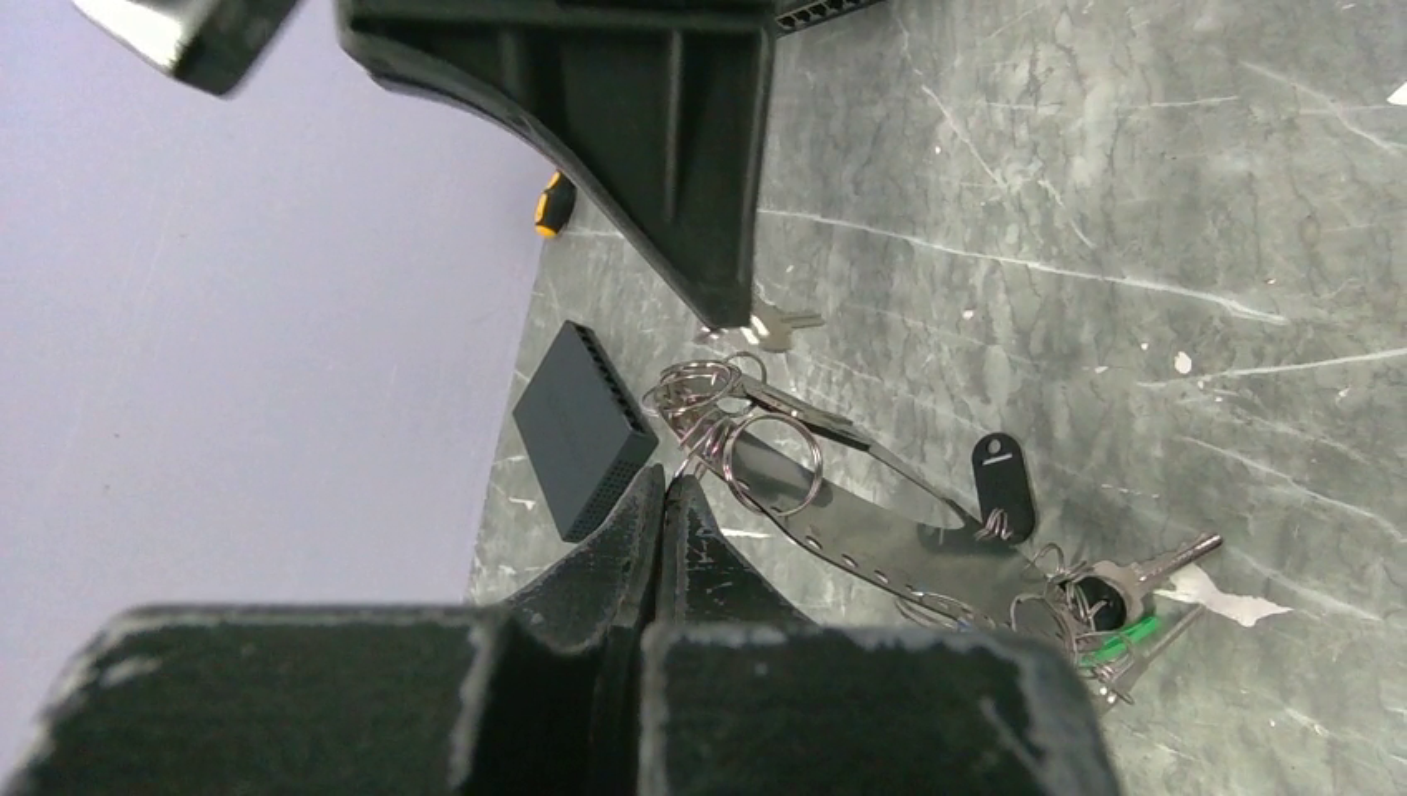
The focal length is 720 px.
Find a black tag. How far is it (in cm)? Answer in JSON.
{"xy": [1001, 483], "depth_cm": 30.3}
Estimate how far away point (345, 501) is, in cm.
61.0
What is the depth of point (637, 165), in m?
0.188
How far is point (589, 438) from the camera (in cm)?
51.7
